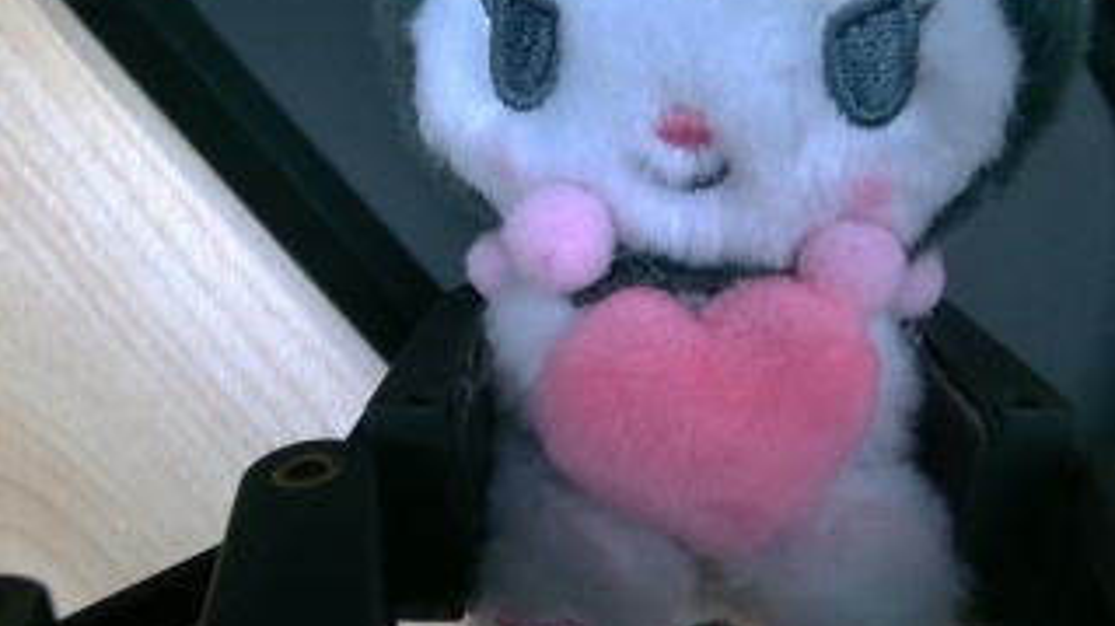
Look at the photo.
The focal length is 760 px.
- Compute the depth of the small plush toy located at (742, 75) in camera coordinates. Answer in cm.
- The camera is 6.8 cm from the small plush toy located at (742, 75).
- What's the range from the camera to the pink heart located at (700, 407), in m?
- Somewhere near 0.068 m.
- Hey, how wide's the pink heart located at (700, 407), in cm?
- Best guess: 2.8 cm.
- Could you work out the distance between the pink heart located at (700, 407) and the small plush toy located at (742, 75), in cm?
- Around 3.0 cm, point to point.
